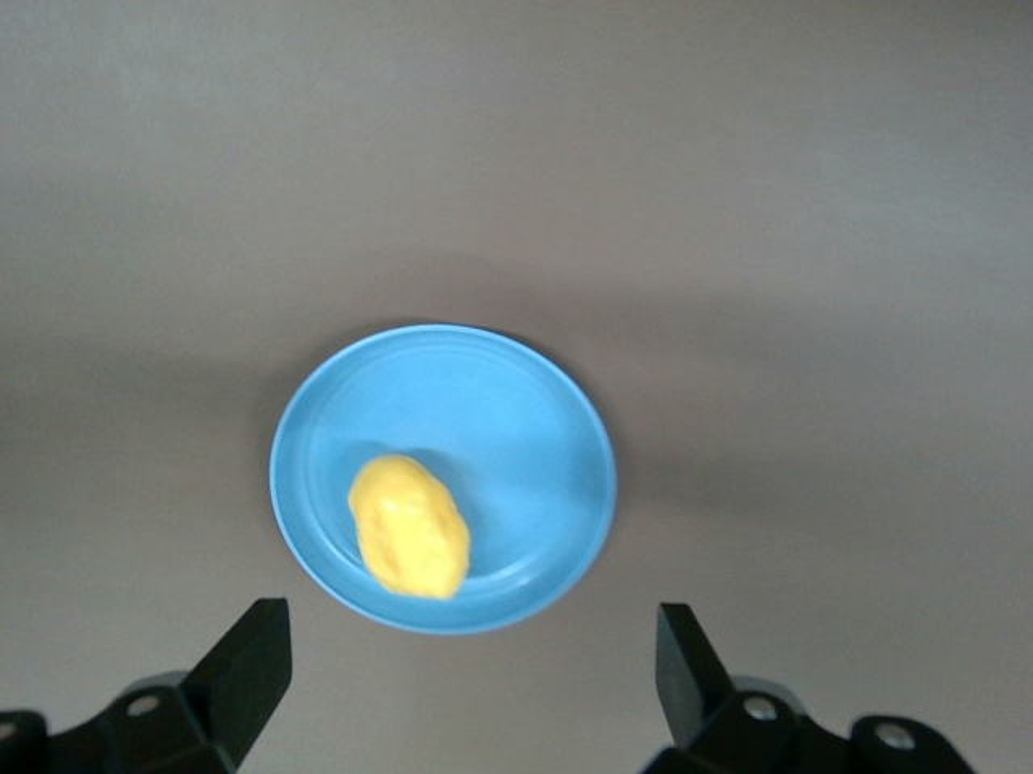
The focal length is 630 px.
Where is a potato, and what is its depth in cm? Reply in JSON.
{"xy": [412, 528], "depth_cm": 33.3}
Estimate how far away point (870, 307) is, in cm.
35.5
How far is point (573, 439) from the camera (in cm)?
36.4
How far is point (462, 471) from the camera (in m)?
0.378
